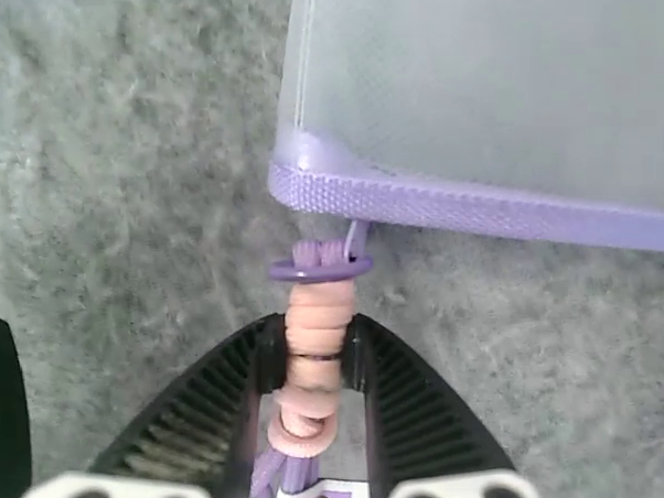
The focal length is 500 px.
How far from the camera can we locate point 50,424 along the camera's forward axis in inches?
7.45

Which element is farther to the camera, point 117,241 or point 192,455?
point 117,241

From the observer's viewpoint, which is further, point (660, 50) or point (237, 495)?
point (660, 50)

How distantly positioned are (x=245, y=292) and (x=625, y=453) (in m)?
0.154

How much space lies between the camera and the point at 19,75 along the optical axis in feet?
0.481

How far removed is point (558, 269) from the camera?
159 mm

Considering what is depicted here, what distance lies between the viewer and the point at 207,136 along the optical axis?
0.493ft

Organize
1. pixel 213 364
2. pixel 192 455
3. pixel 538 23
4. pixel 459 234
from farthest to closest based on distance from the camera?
pixel 459 234 > pixel 538 23 > pixel 213 364 > pixel 192 455

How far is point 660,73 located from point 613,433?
0.414ft

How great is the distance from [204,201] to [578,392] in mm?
145

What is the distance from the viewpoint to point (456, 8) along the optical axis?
13.5 cm

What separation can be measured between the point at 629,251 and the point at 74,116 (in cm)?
17.5

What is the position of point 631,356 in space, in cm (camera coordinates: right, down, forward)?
(10.4, 3.7, 16.9)

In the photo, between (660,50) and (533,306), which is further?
(533,306)

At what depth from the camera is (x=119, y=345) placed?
0.176 meters

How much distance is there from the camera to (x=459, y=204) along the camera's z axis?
0.376 feet

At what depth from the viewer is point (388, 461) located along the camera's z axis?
0.083 meters

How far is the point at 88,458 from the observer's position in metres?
0.193

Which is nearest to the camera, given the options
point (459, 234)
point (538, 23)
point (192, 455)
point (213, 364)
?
point (192, 455)

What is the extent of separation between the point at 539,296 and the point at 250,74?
0.115 metres

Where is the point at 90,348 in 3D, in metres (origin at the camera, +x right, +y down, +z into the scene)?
(-0.084, 0.035, 0.178)

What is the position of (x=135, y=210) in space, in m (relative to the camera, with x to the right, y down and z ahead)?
(-0.062, -0.012, 0.159)

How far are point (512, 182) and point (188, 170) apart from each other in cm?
9.9
